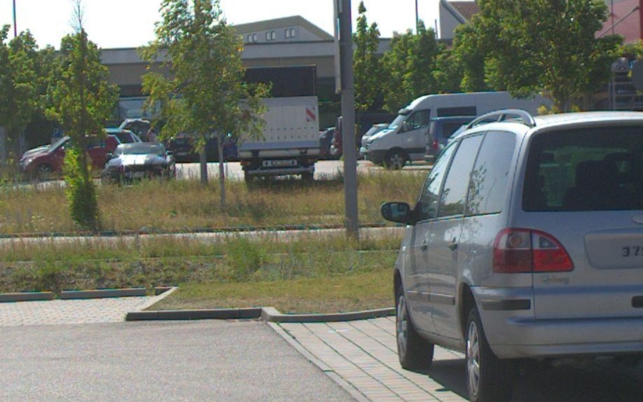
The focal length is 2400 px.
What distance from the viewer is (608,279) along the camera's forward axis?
13.5 m

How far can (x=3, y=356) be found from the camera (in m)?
18.8

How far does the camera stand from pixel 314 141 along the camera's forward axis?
222ft

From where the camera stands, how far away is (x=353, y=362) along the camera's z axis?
58.9 ft

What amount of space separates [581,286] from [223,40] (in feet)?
159

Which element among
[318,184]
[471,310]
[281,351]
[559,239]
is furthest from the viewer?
[318,184]

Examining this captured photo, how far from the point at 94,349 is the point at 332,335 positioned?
2.20 metres

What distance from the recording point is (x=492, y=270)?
14.0 metres

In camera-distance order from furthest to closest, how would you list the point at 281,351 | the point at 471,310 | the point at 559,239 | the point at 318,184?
the point at 318,184, the point at 281,351, the point at 471,310, the point at 559,239

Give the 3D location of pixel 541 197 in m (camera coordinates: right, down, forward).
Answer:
(1.24, -0.02, 13.57)

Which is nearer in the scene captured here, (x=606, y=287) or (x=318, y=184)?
(x=606, y=287)

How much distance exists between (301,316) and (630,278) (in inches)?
335

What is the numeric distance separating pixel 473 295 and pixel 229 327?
7.06m

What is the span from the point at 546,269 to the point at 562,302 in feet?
0.67

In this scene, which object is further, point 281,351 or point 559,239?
point 281,351

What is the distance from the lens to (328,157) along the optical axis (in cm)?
6769

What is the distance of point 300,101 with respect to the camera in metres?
67.6

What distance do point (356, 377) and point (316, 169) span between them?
51295mm

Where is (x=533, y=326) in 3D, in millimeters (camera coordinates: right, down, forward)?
(1183, 697, 13444)

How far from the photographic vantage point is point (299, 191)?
213 ft

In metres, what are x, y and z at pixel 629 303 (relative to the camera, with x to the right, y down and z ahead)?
(1.72, 0.57, 13.48)

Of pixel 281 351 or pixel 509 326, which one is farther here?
pixel 281 351

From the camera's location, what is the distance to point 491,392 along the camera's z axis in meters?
14.3
